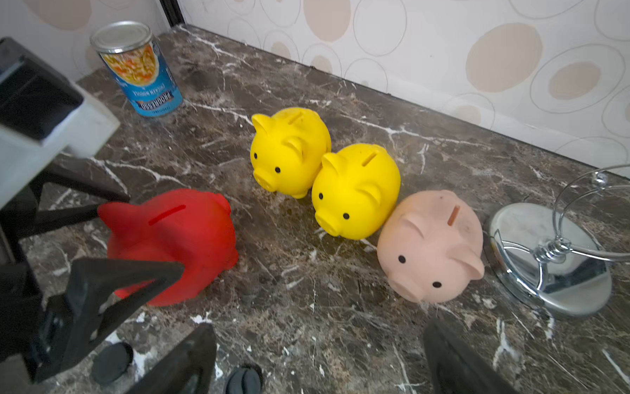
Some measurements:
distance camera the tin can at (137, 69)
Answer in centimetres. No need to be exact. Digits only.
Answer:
38
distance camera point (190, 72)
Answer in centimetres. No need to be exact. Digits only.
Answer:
52
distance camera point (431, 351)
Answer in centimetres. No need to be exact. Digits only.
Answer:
9
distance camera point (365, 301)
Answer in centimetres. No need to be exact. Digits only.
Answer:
28
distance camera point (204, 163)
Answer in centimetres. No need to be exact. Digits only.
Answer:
39
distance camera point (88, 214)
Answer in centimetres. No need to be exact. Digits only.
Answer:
22
